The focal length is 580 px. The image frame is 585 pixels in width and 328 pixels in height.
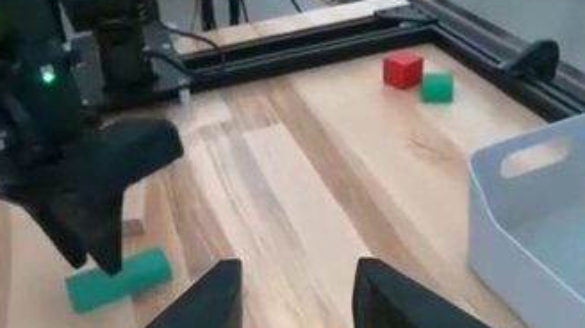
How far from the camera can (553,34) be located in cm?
279.9

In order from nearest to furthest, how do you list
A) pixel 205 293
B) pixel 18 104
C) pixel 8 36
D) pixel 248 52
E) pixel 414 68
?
pixel 205 293, pixel 8 36, pixel 18 104, pixel 414 68, pixel 248 52

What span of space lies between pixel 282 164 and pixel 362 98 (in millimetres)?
142

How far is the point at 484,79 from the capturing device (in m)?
0.637

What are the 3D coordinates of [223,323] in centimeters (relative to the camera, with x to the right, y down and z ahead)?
(-0.9, 2.2, 7.7)

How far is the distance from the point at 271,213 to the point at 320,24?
1.243ft

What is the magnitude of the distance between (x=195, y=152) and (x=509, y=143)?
281mm

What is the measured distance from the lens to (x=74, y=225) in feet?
1.141

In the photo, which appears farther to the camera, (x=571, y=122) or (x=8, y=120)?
(x=571, y=122)

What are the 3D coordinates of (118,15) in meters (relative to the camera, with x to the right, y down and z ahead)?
(-0.177, -0.151, 0.578)

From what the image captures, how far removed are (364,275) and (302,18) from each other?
2.368 feet

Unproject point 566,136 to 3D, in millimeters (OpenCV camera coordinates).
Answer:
(185, -18, 411)

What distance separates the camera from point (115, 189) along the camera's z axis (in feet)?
1.017

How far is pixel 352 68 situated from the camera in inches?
26.76

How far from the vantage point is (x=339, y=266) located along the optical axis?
0.415 metres

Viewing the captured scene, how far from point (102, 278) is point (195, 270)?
0.066m

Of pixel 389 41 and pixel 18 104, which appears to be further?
pixel 389 41

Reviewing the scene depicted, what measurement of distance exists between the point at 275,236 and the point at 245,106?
21.5 cm

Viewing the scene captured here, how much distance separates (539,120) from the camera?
0.563 m

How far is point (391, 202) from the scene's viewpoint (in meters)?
0.472

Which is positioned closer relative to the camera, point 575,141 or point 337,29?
point 575,141

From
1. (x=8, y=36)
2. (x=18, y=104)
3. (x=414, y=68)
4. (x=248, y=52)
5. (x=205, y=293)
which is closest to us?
(x=205, y=293)

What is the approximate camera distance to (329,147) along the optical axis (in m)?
0.545
